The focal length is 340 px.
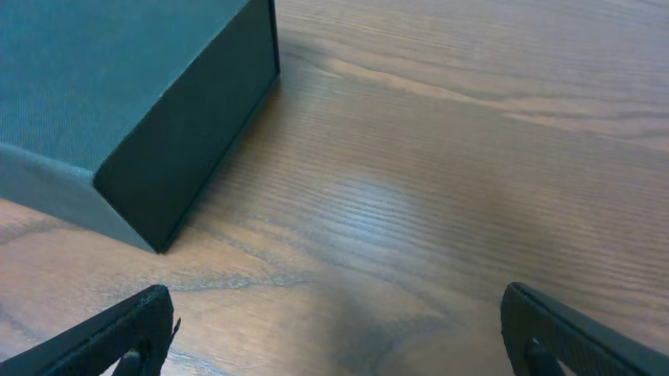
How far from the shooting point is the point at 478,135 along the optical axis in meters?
0.27

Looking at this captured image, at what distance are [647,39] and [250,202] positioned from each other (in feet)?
1.45

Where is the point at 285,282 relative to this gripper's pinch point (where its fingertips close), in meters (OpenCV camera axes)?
(-0.027, 0.022, 0.106)

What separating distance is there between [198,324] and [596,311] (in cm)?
23.1

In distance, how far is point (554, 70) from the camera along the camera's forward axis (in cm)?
32.2

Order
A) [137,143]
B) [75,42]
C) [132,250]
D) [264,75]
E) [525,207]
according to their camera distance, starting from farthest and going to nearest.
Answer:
[264,75] > [525,207] > [132,250] > [75,42] > [137,143]

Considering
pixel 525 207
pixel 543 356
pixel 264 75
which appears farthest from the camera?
pixel 264 75

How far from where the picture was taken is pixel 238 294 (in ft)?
0.65

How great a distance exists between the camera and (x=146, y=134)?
0.531ft

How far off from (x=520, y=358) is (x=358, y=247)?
5.33 inches

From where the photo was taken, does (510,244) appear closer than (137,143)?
No

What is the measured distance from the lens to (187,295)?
19.5 centimetres

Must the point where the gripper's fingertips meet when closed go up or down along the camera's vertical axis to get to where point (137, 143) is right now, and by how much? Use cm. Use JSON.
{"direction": "up", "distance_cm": 5.5}

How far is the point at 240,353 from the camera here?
17.9 centimetres

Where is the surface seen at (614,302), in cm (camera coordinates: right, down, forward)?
(17.1, 7.0, 20.3)

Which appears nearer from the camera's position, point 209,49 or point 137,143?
point 137,143

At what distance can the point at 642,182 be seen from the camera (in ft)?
0.83

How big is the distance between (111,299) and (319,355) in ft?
0.40

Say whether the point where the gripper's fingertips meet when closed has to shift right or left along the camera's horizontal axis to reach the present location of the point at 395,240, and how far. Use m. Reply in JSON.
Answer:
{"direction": "right", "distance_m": 0.042}

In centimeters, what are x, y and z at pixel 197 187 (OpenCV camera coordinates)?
(-8.9, 0.1, 22.4)

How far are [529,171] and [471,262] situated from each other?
9.5 centimetres

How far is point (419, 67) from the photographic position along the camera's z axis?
31.6cm

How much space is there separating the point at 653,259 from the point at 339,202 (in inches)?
8.21

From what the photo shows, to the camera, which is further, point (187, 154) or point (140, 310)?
point (187, 154)

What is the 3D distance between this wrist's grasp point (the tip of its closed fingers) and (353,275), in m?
0.11

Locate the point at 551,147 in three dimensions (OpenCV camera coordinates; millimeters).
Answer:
(176, -31, 269)

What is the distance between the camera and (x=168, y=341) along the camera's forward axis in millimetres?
96
